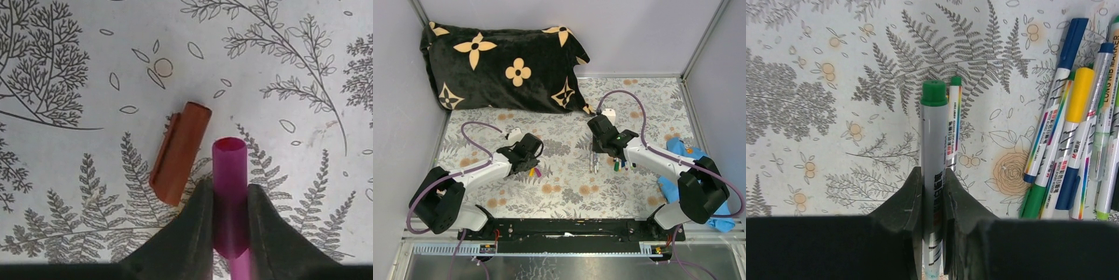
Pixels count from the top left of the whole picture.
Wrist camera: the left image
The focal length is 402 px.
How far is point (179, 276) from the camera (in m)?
0.07
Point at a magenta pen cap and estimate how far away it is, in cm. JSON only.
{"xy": [229, 166], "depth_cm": 12.4}
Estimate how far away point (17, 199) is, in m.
0.16
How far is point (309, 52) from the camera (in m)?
0.17
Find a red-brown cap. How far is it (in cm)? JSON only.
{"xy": [179, 150], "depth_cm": 15.8}
